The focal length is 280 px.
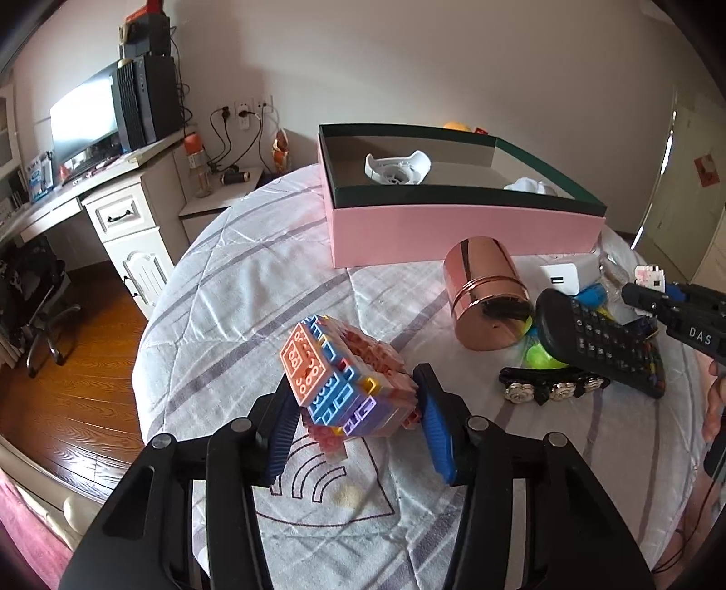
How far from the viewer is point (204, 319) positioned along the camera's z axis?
0.150m

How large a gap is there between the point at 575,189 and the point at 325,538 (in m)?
0.368

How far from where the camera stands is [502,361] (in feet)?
0.441

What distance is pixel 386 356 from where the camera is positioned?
102 millimetres

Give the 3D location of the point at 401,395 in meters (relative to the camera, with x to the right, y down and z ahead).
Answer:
(0.014, 0.031, 0.085)

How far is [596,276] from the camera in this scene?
15.7 cm

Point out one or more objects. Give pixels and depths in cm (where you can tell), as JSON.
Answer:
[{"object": "monitor", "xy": [82, 118]}, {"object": "pastel brick cube", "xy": [345, 386], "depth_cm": 7.4}, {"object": "round tabletop", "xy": [254, 272], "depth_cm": 18.1}, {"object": "white desk", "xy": [114, 213]}, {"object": "copper can", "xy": [486, 295], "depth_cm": 12.1}]

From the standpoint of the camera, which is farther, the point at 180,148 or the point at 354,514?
the point at 180,148

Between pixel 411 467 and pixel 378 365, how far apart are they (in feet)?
0.157

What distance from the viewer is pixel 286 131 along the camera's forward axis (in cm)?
105.9

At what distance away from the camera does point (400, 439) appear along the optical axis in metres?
0.107

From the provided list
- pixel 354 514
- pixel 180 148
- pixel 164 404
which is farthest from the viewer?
pixel 180 148

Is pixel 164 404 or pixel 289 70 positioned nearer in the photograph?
pixel 164 404

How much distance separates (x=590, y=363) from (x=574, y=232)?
0.538 feet

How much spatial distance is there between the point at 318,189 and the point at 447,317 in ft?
0.673

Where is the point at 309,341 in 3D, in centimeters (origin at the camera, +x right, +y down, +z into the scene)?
(-1.5, 1.3, 8.6)

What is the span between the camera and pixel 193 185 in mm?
900

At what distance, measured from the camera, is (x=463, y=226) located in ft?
0.599
